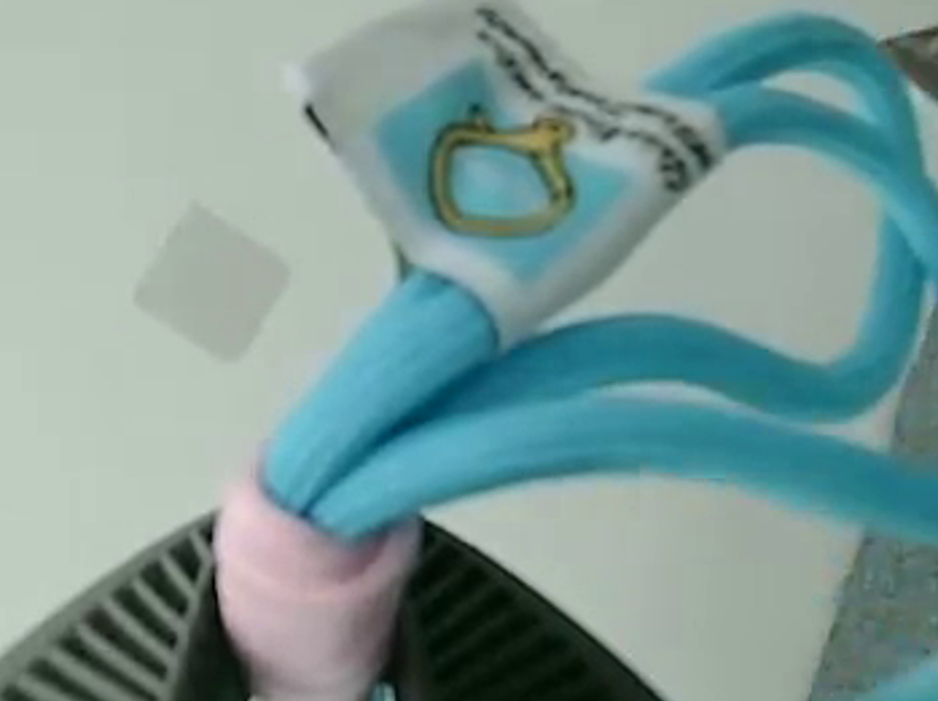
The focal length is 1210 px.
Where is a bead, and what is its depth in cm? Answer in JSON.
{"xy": [307, 602], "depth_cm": 10.4}
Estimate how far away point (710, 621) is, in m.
0.61
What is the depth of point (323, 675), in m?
0.11
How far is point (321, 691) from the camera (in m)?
0.11
